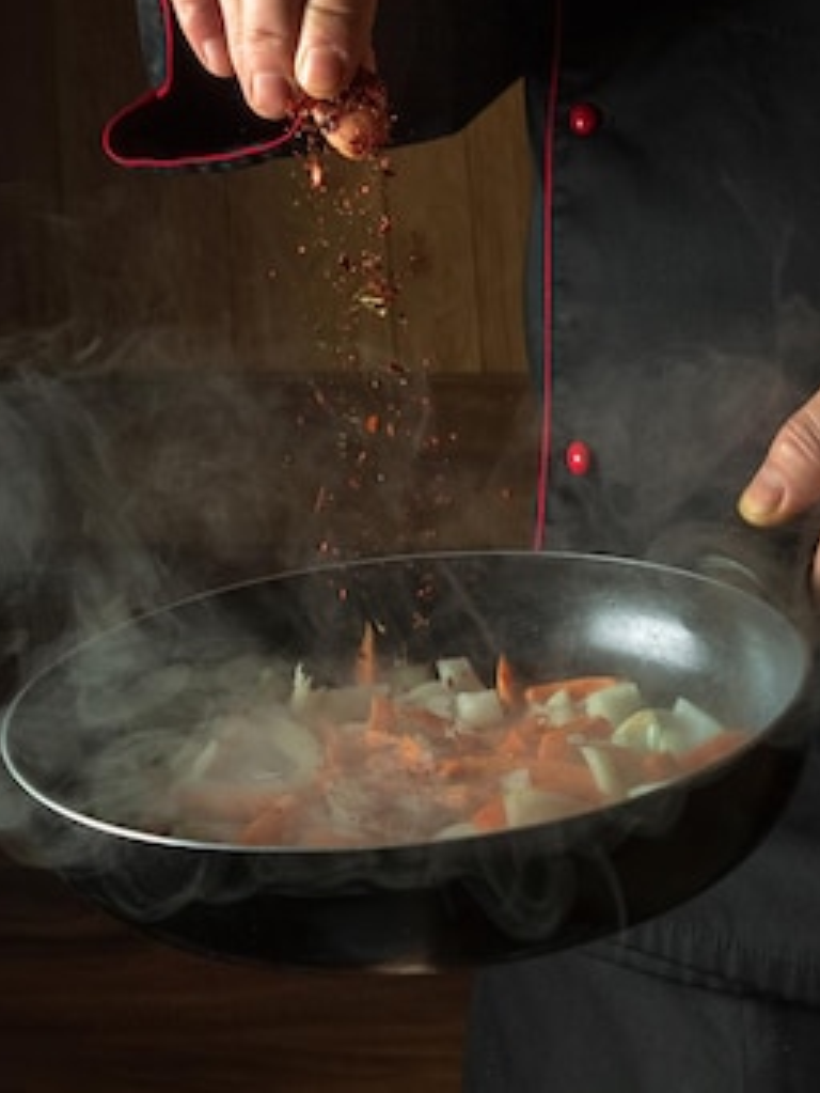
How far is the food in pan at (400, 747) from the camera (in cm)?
91.5
